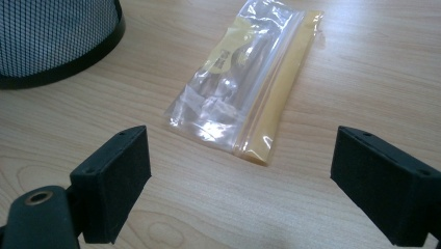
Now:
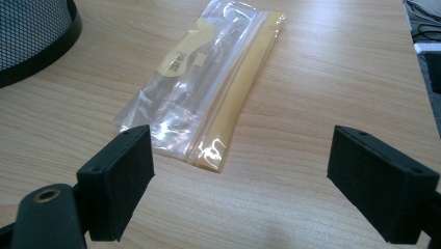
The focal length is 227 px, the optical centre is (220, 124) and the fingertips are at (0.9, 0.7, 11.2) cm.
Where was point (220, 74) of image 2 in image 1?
[262, 73]
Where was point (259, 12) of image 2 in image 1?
[296, 12]
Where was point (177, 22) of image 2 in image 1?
[214, 22]
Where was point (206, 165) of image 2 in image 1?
[254, 158]
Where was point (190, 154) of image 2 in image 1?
[238, 147]
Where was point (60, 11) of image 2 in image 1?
[111, 11]
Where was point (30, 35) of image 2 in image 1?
[86, 33]
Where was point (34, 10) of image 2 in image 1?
[92, 10]
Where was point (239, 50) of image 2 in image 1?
[279, 49]
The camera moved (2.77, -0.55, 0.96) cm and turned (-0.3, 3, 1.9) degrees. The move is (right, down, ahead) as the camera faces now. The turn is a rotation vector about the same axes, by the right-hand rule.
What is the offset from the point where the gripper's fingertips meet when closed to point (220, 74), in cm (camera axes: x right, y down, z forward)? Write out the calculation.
Same point in image 1: (262, 73)
Lens distortion: small
Corrected for the turn = (262, 73) rotated by (0.3, -3, -1.9) degrees = (248, 71)
Disparity in x = 248 − 220 = 28 px
Pixels from centre = 248 − 220 = 28 px
Depth = (focal length × move right − pixels from centre × move ahead) ÷ disparity = (227 × 2.77 − 28 × 0.96) ÷ 28 = (628.79 − 26.88) ÷ 28 = 601.91 ÷ 28 = 21.5 cm
Right of the camera = (x − centre x) × depth ÷ focal length = (220 − 220) × 21.5 ÷ 227 = 0.0 cm
Down from the camera = (y − centre y) × depth ÷ focal length = (74 − 124) × 21.5 ÷ 227 = -4.7 cm
From the fingertips = (right, down, depth) − fingertips = (0.0, -4.7, 21.5) − (0.9, 0.7, 11.2) = (-0.9, -5.4, 10.3) cm
Between the fingers? no
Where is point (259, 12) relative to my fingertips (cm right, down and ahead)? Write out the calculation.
Same point in image 1: (296, 12)
Lens distortion: small
Corrected for the turn = (296, 12) rotated by (0.3, -3, -1.9) degrees = (279, 10)
Disparity in x = 279 − 259 = 20 px
Pixels from centre = 279 − 220 = 59 px
Depth = (focal length × move right − pixels from centre × move ahead) ÷ disparity = (227 × 2.77 − 59 × 0.96) ÷ 20 = (628.79 − 56.64) ÷ 20 = 572.15 ÷ 20 = 28.6 cm
Right of the camera = (x − centre x) × depth ÷ focal length = (259 − 220) × 28.6 ÷ 227 = 4.9 cm
Down from the camera = (y − centre y) × depth ÷ focal length = (12 − 124) × 28.6 ÷ 227 = -14.1 cm
From the fingertips = (right, down, depth) − fingertips = (4.9, -14.1, 28.6) − (0.9, 0.7, 11.2) = (4.0, -14.8, 17.4) cm
Between the fingers? no
